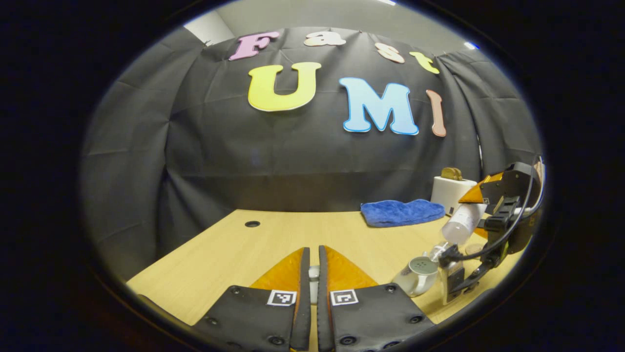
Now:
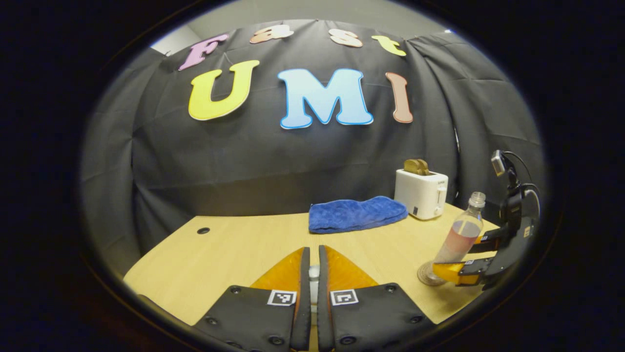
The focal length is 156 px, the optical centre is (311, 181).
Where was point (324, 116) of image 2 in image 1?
[381, 123]
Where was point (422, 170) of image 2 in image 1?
[457, 177]
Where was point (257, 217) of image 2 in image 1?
[309, 213]
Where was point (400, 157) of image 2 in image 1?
[436, 166]
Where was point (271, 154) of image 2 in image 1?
[333, 152]
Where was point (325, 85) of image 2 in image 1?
[380, 96]
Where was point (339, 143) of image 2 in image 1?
[390, 149]
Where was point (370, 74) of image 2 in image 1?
[414, 90]
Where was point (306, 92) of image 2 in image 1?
[365, 100]
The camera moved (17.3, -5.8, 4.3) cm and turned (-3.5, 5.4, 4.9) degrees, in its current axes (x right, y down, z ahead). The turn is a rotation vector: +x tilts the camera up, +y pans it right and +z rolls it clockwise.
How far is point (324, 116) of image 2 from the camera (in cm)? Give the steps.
Match in image 1: (381, 123)
Lens distortion: too large to triangulate
Estimated depth ≈ 57.2 cm
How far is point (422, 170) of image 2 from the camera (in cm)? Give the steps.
Match in image 1: (457, 177)
Lens distortion: too large to triangulate
Estimated depth ≈ 46.8 cm
